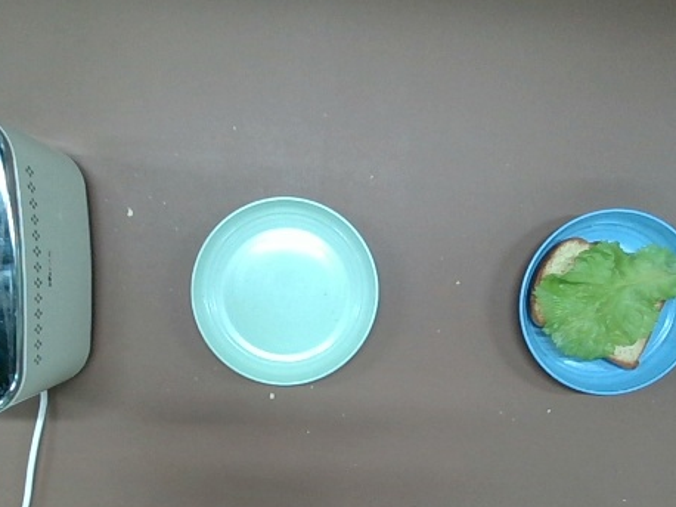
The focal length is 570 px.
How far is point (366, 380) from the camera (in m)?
0.641
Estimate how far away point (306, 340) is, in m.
0.628
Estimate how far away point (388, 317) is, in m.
0.632
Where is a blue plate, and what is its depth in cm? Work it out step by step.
Position in the image: (635, 228)
Opposite edges: (569, 386), (654, 217)
Size in pixels = √((654 - 569)² + (386 - 217)²) = 189 px
Actual size ≈ 19.9 cm
Distance from the camera = focal length × actual size / size in pixels = 570 × 19.9 / 189 = 60.0 cm
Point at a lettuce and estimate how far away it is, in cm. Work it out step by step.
Position in the image: (602, 305)
Opposite edges: (551, 336), (673, 254)
Size in pixels = √((673 - 551)² + (336 - 254)²) = 147 px
Actual size ≈ 15.0 cm
Distance from the camera = focal length × actual size / size in pixels = 570 × 15.0 / 147 = 58.2 cm
